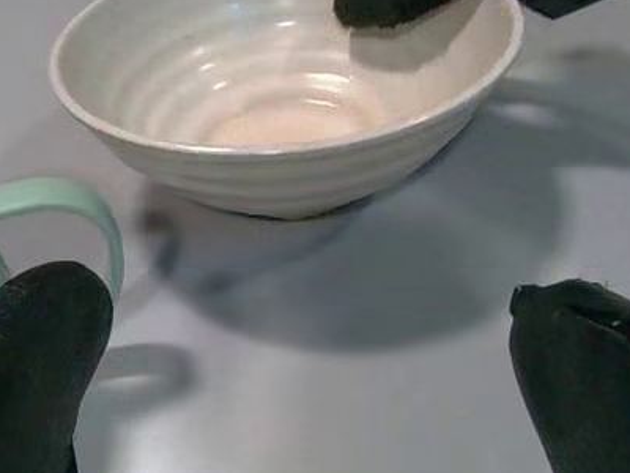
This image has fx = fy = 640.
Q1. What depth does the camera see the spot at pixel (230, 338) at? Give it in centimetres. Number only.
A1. 21.4

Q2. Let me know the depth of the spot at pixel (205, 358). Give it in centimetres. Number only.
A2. 20.8

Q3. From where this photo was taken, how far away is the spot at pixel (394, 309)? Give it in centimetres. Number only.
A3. 22.0

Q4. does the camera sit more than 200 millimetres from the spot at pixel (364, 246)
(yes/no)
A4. Yes

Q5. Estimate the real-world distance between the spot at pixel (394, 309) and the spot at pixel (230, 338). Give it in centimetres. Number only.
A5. 5.6

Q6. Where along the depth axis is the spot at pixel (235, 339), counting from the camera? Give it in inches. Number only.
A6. 8.4

